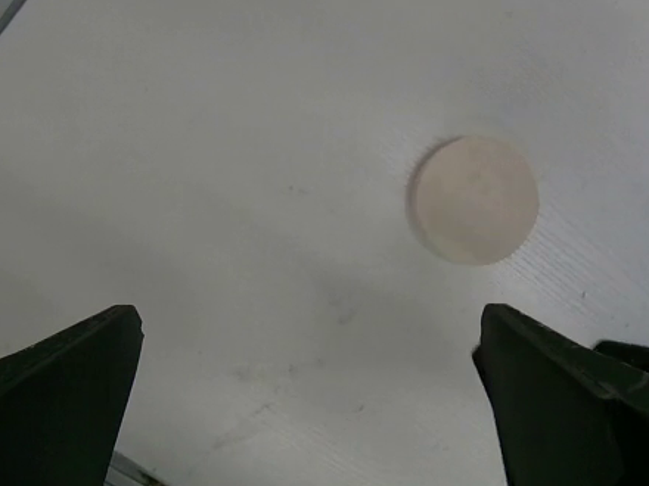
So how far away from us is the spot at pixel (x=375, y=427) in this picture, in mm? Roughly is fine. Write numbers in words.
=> four hundred four millimetres
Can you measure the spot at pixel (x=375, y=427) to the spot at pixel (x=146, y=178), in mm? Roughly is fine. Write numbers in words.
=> two hundred thirty millimetres
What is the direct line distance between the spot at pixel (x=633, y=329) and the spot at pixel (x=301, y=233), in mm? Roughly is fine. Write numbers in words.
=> two hundred sixty millimetres
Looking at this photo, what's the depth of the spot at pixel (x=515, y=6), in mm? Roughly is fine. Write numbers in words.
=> three hundred ninety-six millimetres
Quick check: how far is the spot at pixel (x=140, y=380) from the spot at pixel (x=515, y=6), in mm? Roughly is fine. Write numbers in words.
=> three hundred fifty-eight millimetres
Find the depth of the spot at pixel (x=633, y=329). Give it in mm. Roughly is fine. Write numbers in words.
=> four hundred twenty-seven millimetres
